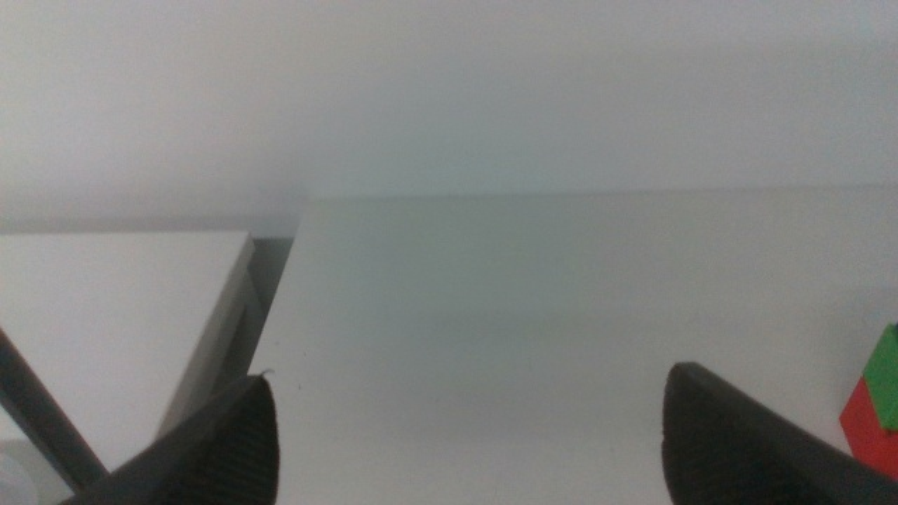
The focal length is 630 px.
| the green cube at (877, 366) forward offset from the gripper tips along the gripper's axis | 0.262 meters. |
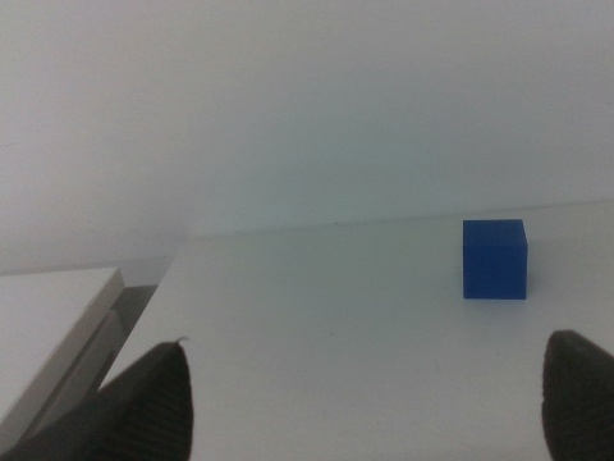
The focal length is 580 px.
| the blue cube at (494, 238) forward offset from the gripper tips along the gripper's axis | 0.340 meters. |
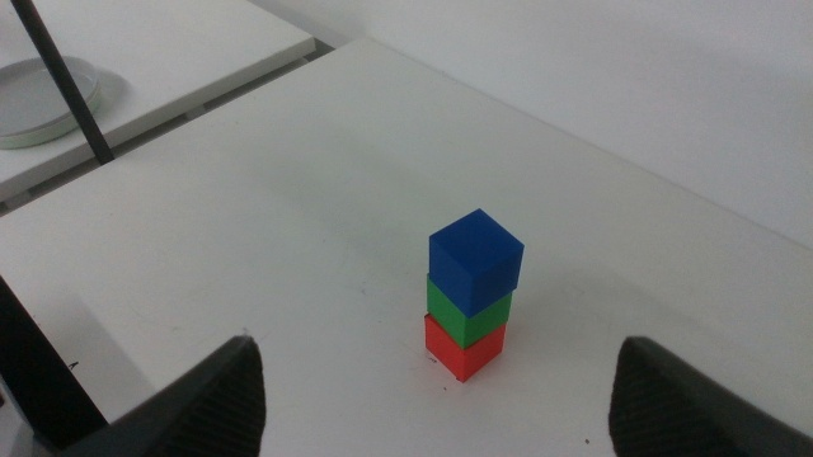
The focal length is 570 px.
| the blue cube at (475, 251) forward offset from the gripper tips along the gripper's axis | 0.285 meters. |
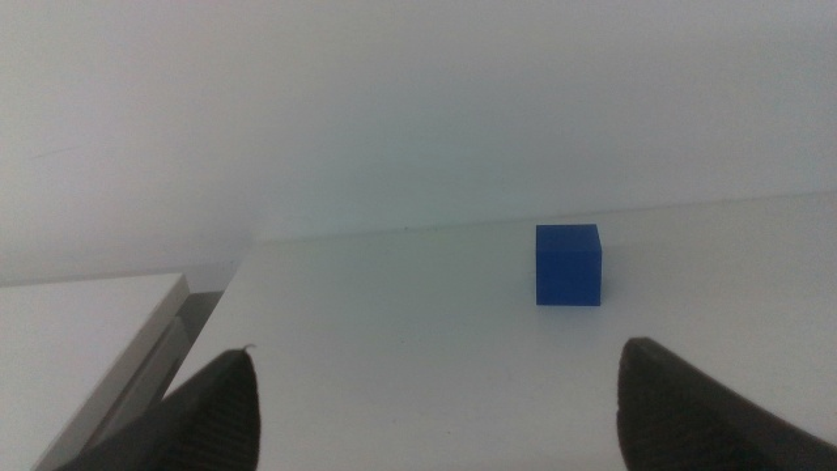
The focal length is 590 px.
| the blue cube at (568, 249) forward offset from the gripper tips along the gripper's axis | 0.330 meters. |
